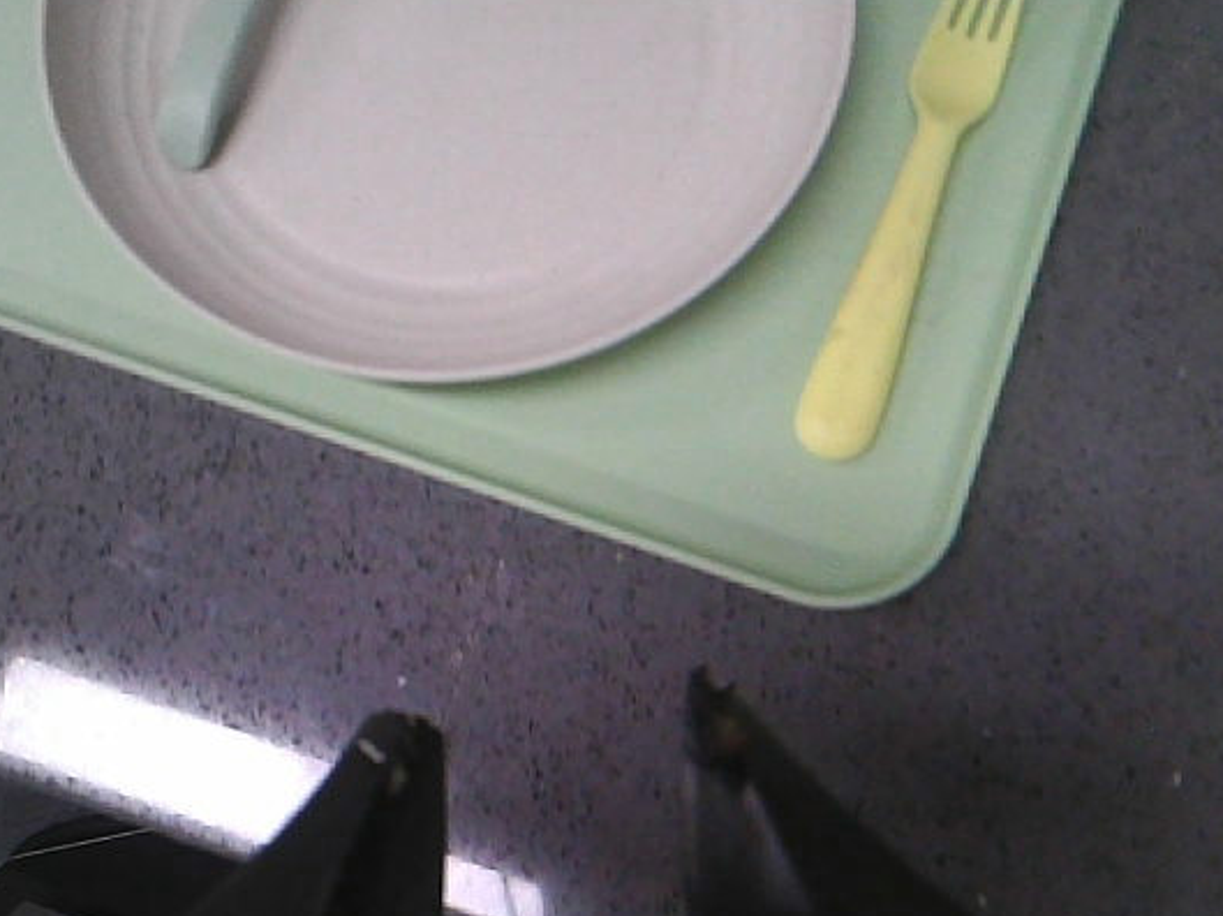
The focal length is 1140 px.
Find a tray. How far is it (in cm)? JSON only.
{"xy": [653, 445], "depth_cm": 31.9}
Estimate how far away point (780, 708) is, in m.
0.305
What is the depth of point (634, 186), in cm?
33.2
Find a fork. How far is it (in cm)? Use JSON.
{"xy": [962, 58], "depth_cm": 33.4}
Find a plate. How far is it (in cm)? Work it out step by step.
Pixel: (493, 158)
Edge pixels: (72, 165), (810, 165)
Apparent size = 810 − 72 = 738 px
Real size ≈ 20.0 cm
Depth = focal length × real size ÷ apparent size = 1140 × 20.0 ÷ 738 = 30.9 cm
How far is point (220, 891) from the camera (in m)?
0.080
